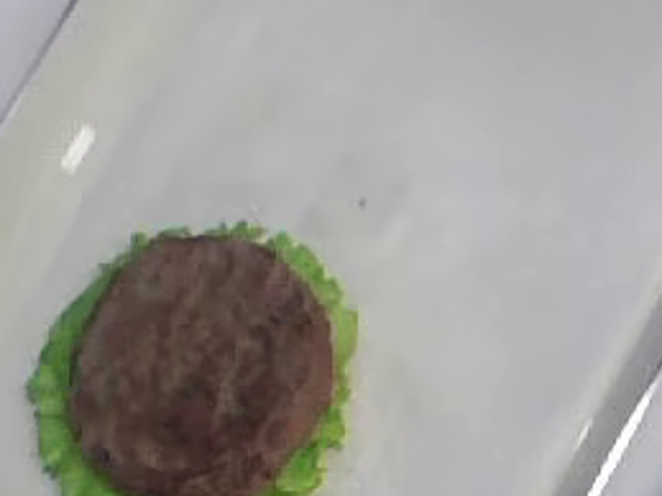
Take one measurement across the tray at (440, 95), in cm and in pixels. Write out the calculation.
Physical size ≈ 24.5 cm
Opposite edges: (25, 92), (625, 419)
Apparent size = sqrt((625 - 25)^2 + (419 - 92)^2) = 683 px
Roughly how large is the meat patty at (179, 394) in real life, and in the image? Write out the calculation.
Physical size ≈ 8.9 cm
Opposite edges: (107, 478), (289, 270)
Apparent size = sqrt((289 - 107)^2 + (478 - 270)^2) = 276 px
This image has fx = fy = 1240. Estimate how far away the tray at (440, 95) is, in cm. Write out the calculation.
Depth = focal length * physical size / apparent size = 1240 * 24.5 / 683 = 44.5 cm
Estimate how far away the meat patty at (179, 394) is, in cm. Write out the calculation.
Depth = focal length * physical size / apparent size = 1240 * 8.9 / 276 = 40.0 cm
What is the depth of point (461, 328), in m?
0.43
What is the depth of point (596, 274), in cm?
42.3
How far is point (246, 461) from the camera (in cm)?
39.3
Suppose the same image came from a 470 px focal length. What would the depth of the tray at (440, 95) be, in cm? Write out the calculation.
Depth = focal length * physical size / apparent size = 470 * 24.5 / 683 = 16.9 cm
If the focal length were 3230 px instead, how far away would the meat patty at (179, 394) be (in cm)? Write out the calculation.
Depth = focal length * physical size / apparent size = 3230 * 8.9 / 276 = 104.2 cm
